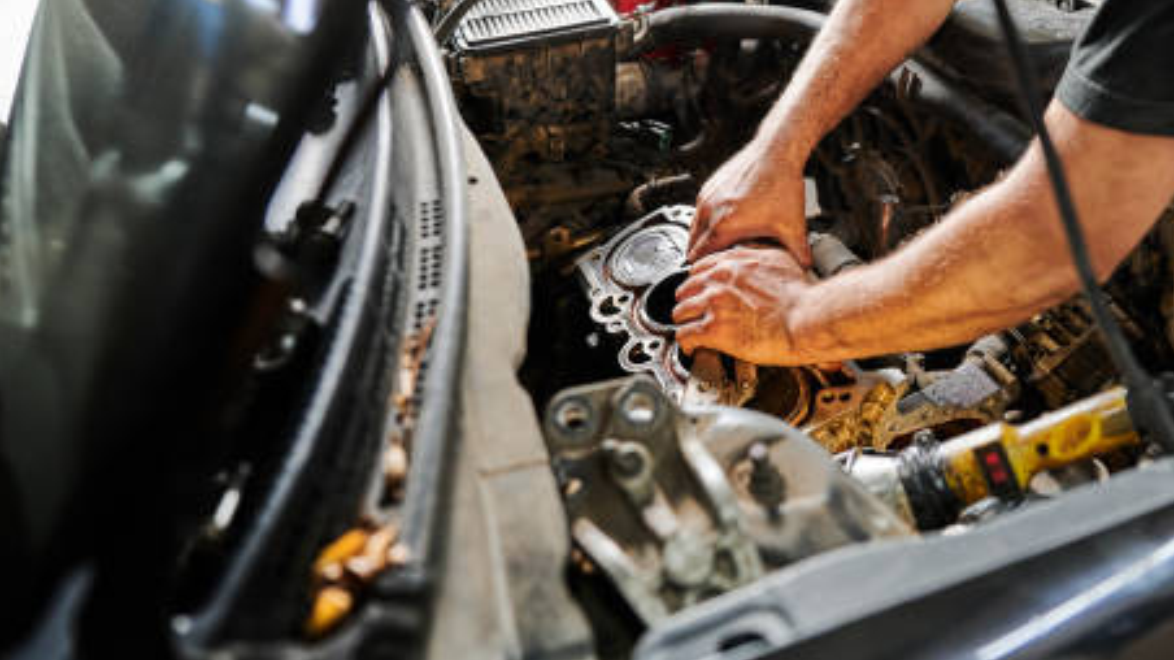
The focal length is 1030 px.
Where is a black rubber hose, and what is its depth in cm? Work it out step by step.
Position in the image: (803, 29)
Endpoints: (653, 14), (1027, 133)
Span in the image = √((1027 − 653)² + (133 − 14)²) = 392 px
Physical span ≈ 45.1 cm
Distance from the camera = focal length × physical span / span in the image = 1030 × 45.1 / 392 = 118.5 cm
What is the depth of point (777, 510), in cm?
62.7
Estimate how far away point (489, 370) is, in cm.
66.3
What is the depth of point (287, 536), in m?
0.541
